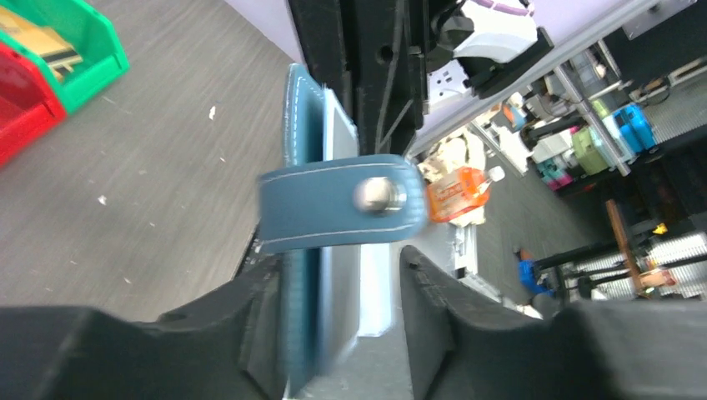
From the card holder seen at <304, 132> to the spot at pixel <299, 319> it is 5.8 cm.
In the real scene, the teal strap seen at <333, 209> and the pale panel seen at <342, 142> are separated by 4.7 cm, point to point.
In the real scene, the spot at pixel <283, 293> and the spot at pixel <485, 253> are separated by 300.6 cm, point to point.
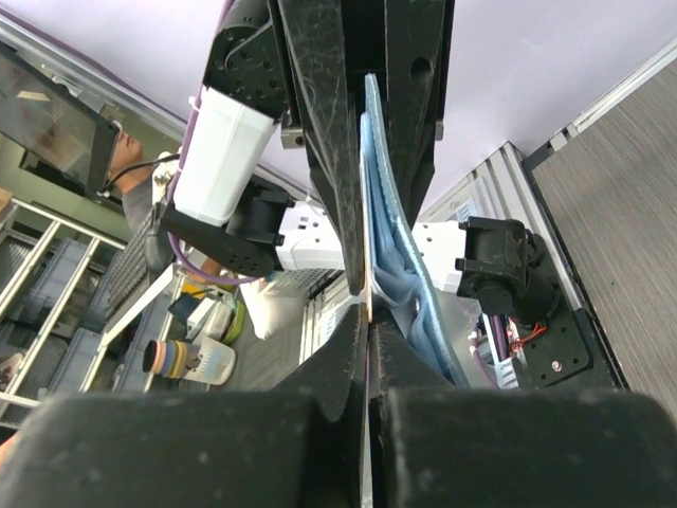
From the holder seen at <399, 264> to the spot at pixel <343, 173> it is 4.4 cm.
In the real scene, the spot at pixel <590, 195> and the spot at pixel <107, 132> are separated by 58.8 cm, point to point.
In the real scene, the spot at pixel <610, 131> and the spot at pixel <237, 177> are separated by 47.6 cm, point to point.
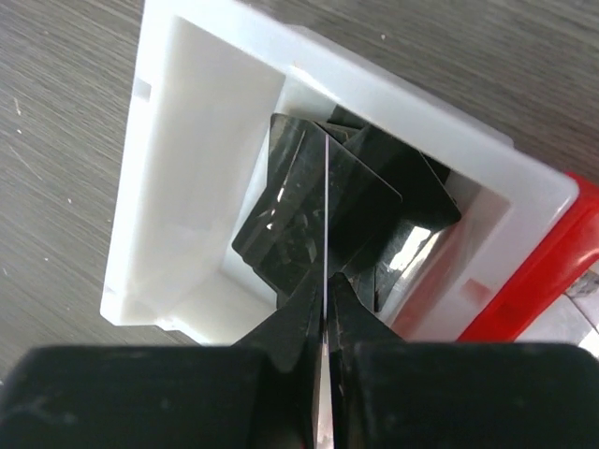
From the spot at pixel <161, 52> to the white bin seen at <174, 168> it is 4.3 cm.
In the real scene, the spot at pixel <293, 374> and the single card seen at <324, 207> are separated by 14.1 cm, point to point.
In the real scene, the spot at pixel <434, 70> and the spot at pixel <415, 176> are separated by 4.2 cm, point to point.
